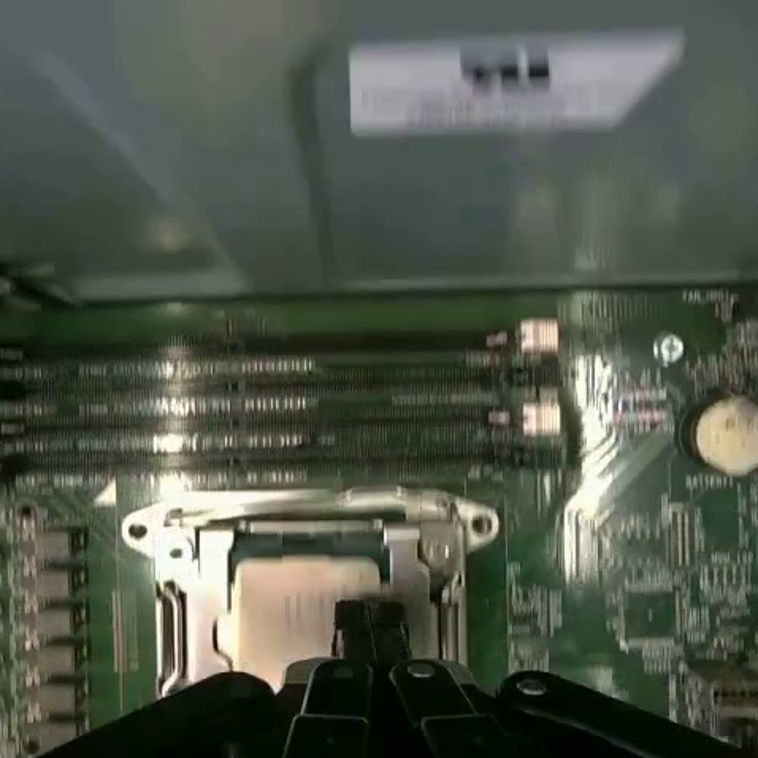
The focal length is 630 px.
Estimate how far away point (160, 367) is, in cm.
17.3
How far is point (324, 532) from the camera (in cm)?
16.8
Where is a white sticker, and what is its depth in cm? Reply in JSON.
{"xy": [578, 80], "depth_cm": 6.2}
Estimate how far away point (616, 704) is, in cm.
10.2
